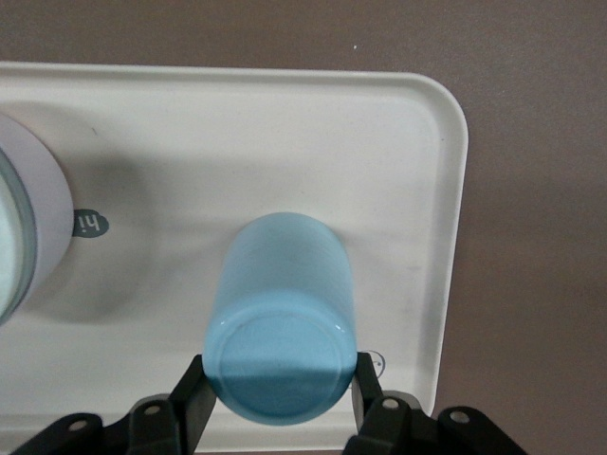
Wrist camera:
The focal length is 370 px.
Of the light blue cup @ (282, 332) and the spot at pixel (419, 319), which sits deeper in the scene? The spot at pixel (419, 319)
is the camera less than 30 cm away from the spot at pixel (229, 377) Yes
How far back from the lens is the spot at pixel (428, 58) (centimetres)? 18.3 cm
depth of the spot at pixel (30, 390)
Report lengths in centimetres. 22.1 cm
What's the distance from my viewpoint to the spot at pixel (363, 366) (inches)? 5.6 in
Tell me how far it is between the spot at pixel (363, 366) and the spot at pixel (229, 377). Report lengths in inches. 2.0 in
